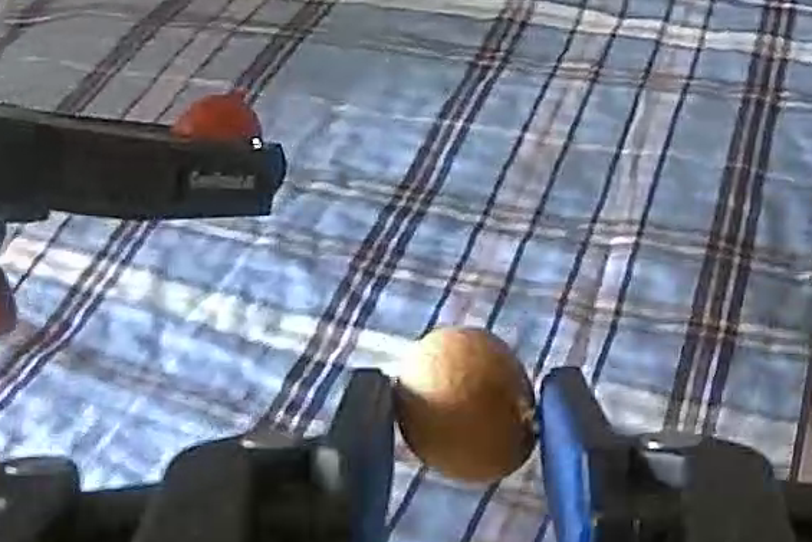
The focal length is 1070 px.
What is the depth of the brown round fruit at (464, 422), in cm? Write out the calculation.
Actual span ~ 2.0 cm
Edges: (464, 328), (464, 480)
Apparent span = 480 - 328 = 152 px
Depth = focal length * actual span / apparent span = 1070 * 2.0 / 152 = 14.1 cm
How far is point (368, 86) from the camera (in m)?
0.49
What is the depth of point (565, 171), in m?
0.43
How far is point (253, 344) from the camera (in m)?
0.37
